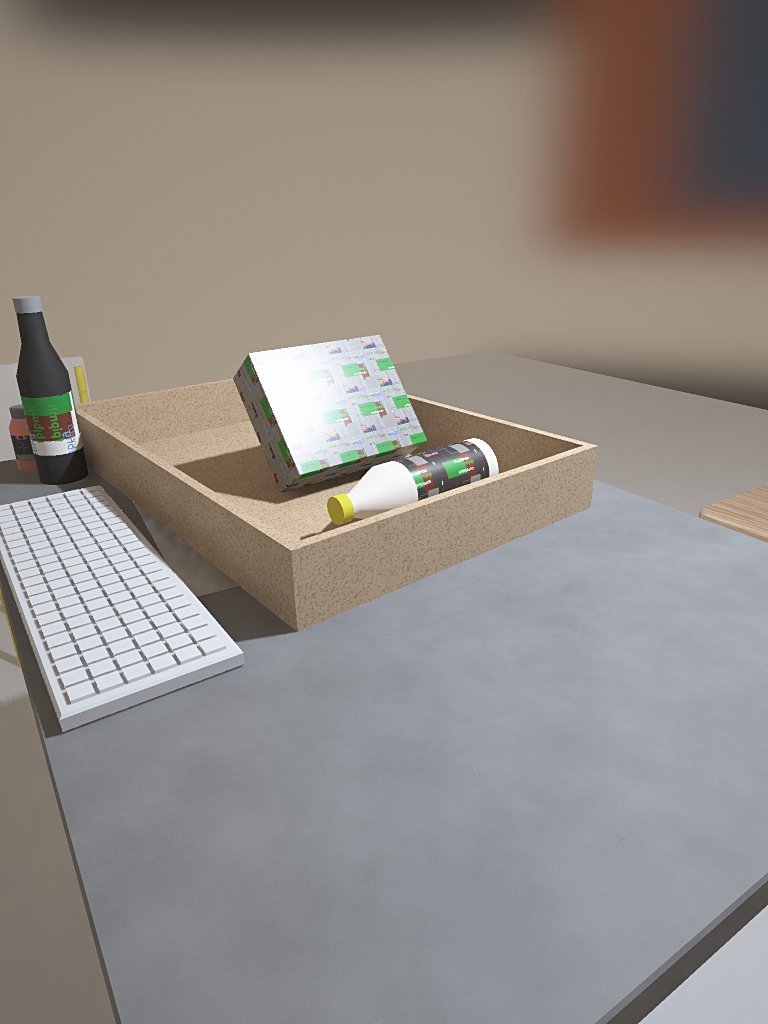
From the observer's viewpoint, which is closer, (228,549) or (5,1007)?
(228,549)

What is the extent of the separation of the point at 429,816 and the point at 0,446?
2.272 metres

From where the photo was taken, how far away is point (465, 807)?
0.393 m

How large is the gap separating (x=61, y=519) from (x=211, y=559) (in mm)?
196

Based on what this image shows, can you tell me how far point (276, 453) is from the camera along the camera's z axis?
821 millimetres

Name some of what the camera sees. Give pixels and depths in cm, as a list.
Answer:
- keyboard (104,607): 57.3 cm
- box (327,409): 84.1 cm

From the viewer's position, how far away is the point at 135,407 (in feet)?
3.332

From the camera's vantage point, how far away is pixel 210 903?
340mm

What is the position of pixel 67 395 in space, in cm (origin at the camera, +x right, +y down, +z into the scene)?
(-40.0, -14.7, 86.3)

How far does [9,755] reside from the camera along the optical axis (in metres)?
1.762

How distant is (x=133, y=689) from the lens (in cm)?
47.5

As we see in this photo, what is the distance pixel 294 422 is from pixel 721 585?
0.487m

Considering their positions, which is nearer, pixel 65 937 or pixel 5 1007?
pixel 5 1007

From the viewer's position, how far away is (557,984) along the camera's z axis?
0.991ft

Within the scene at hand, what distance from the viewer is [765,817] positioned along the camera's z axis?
1.258ft

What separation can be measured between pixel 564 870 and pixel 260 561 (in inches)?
13.23

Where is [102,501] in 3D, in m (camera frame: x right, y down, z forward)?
(-0.324, -0.012, 0.786)
